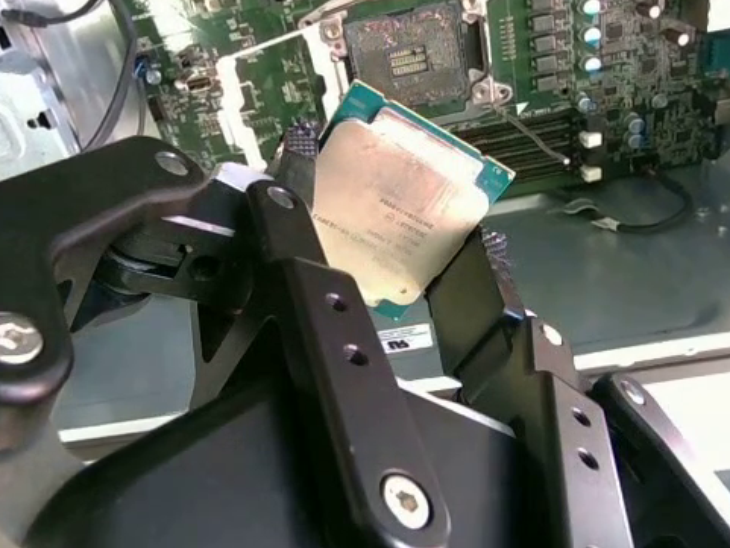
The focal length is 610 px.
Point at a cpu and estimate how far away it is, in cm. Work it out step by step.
Pixel: (407, 217)
Edge pixels: (314, 161), (458, 247)
Span in the image = sqrt((458 - 314)**2 + (247 - 161)**2) = 168 px
Physical span ~ 4.2 cm
Distance from the camera = focal length * physical span / span in the image = 610 * 4.2 / 168 = 15.2 cm
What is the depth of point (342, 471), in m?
0.063
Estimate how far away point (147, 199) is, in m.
0.093
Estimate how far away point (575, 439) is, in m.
0.088
